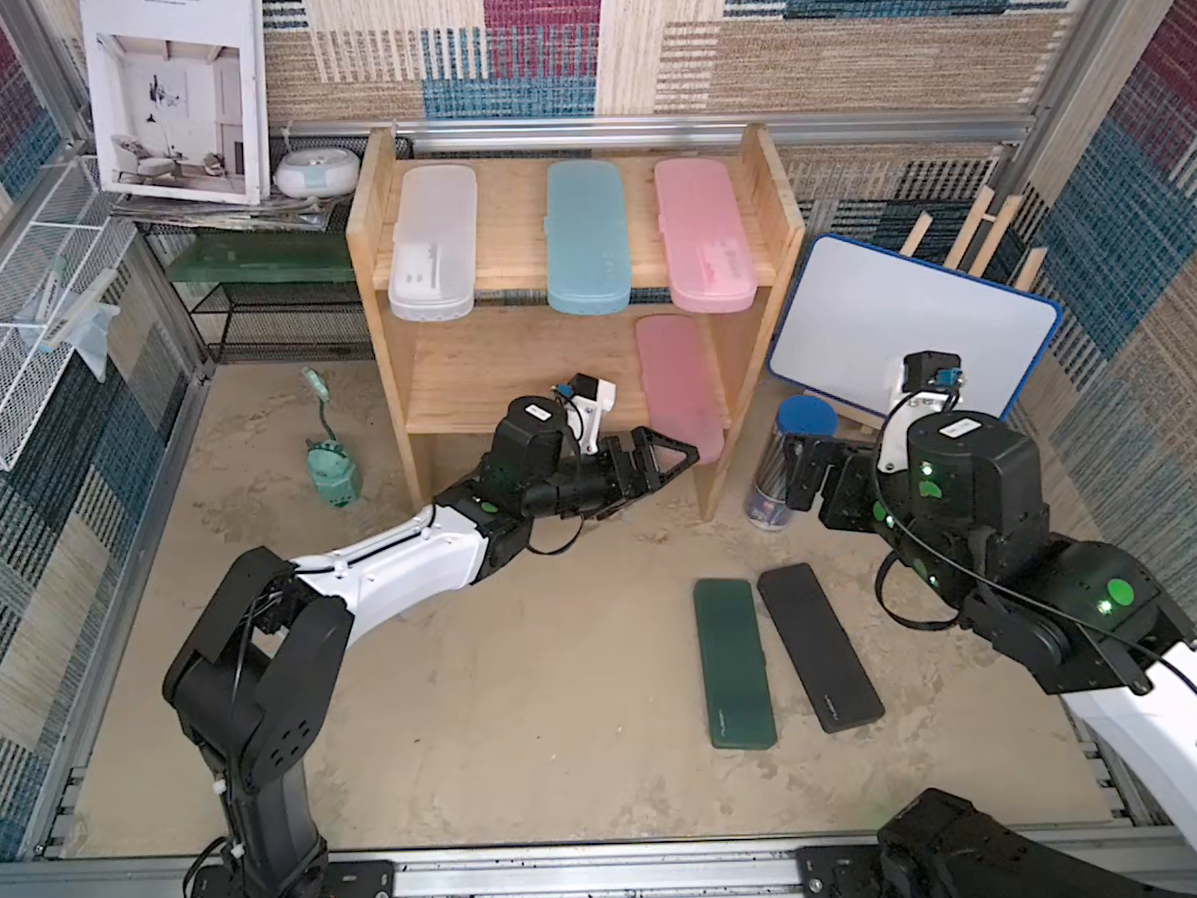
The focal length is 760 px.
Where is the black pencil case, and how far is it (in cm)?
(800, 611), 94.1 cm
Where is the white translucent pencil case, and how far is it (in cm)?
(432, 266), 67.6 cm
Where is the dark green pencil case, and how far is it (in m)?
(739, 711), 0.847 m
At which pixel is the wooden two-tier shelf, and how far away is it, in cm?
(480, 279), 69.7 cm
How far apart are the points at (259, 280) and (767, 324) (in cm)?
62.8
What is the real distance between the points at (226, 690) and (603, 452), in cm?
40.9
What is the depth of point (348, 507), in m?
1.05
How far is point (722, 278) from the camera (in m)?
0.66
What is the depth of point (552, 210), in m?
0.74
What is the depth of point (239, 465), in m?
1.11
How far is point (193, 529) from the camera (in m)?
1.03
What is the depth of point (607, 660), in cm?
91.3
